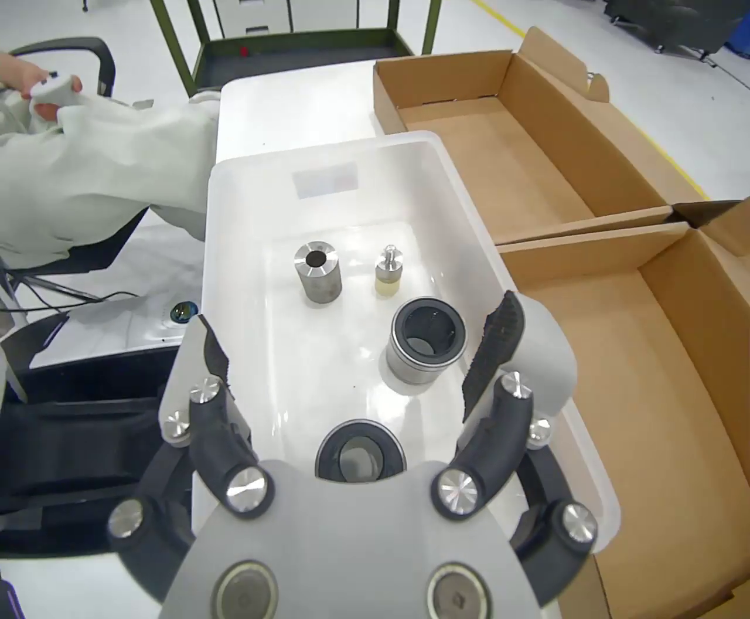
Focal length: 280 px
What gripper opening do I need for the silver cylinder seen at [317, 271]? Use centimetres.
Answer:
3.4 centimetres
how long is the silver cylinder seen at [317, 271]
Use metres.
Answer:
0.058 metres
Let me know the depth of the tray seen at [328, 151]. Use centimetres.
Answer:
23.3 centimetres
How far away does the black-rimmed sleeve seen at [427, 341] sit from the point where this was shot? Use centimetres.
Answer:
24.9 centimetres
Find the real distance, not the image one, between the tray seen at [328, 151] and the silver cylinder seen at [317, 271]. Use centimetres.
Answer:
10.2 centimetres
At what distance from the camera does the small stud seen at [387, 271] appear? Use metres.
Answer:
0.240 metres
